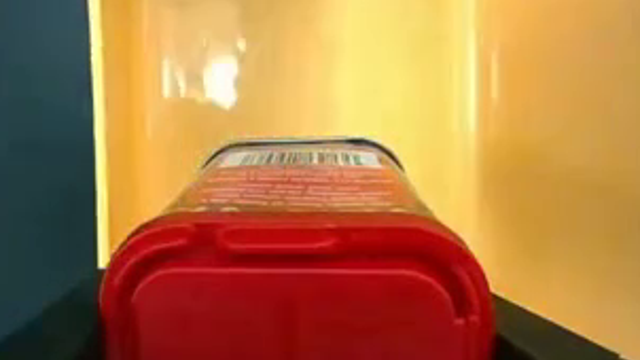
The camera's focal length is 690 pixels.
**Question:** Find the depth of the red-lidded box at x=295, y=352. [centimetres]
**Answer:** approx. 7.9 cm

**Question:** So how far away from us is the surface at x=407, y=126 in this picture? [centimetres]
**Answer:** approx. 24.4 cm

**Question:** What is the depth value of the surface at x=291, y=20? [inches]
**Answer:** approx. 9.1 in

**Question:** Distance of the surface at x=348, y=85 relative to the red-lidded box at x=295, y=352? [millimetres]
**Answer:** approx. 167 mm

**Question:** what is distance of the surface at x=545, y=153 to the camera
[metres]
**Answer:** approx. 0.230 m

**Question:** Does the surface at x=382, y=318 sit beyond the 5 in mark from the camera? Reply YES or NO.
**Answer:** NO

